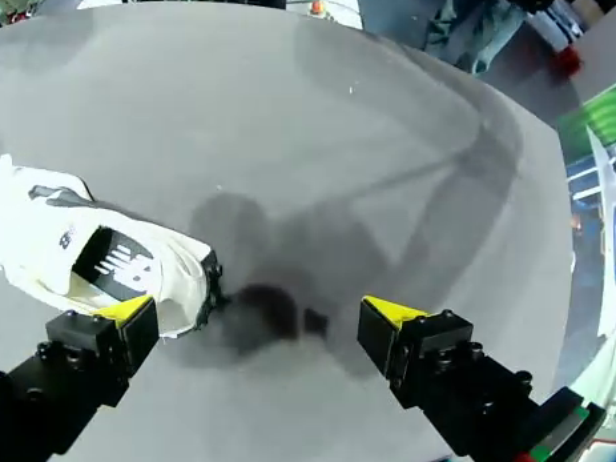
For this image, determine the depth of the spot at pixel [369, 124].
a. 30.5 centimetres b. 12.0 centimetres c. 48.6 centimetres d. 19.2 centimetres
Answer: a
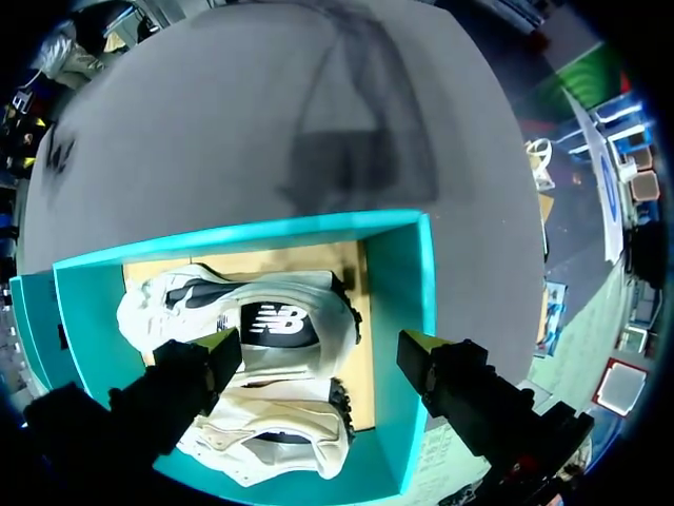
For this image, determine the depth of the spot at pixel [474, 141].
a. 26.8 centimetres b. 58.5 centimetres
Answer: a
